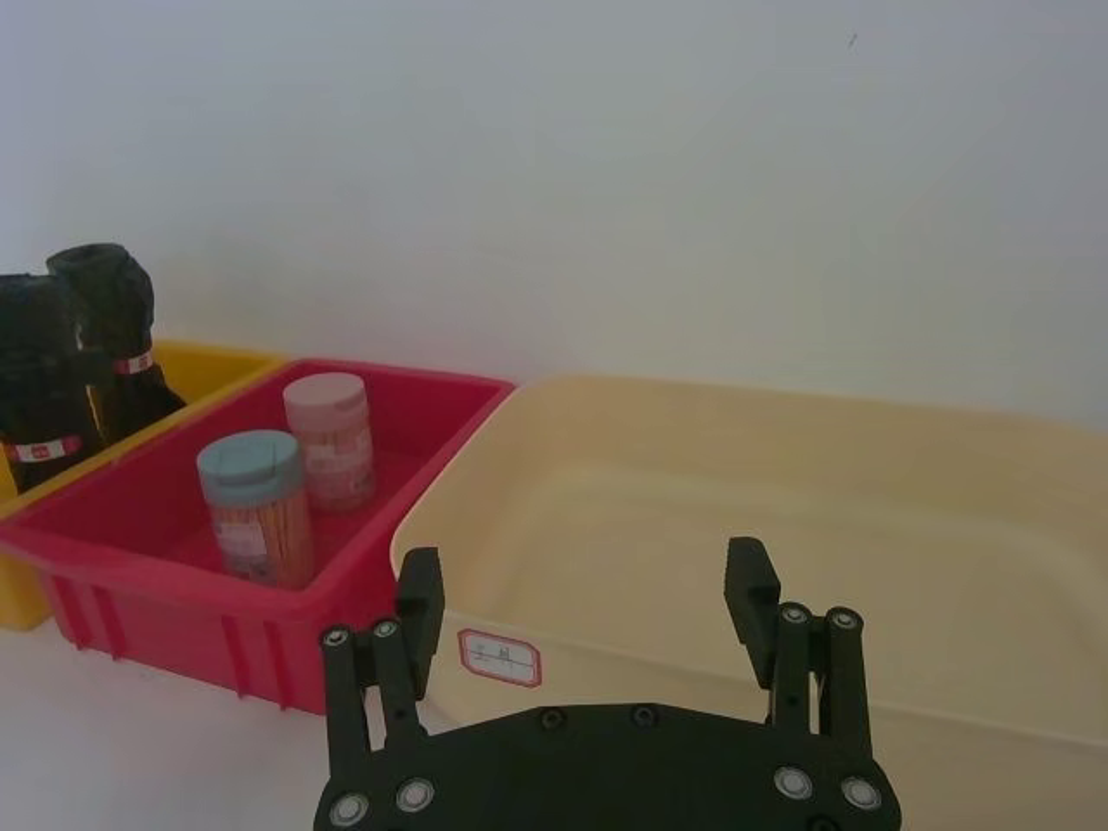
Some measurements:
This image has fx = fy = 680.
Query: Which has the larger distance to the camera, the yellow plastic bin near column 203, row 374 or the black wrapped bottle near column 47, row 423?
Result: the yellow plastic bin
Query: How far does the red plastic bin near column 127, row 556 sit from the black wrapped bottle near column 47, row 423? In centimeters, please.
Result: ~12.8 cm
